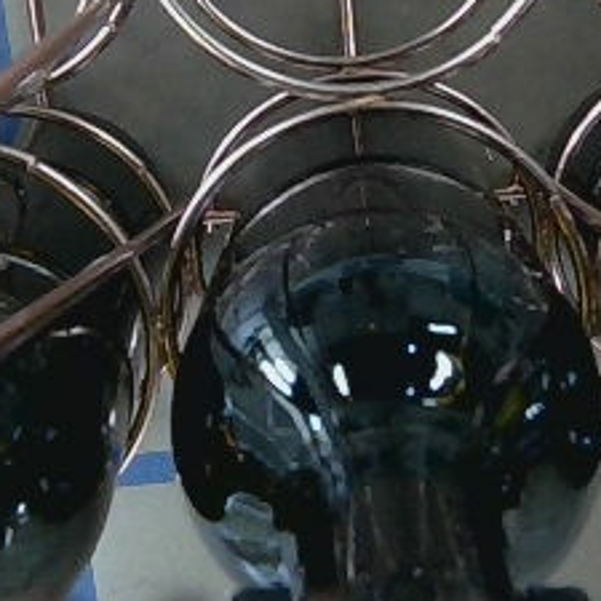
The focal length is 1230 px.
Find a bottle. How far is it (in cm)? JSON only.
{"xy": [343, 487], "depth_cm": 16.4}
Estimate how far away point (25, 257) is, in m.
0.224
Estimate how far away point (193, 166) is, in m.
0.348
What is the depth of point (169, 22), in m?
0.342
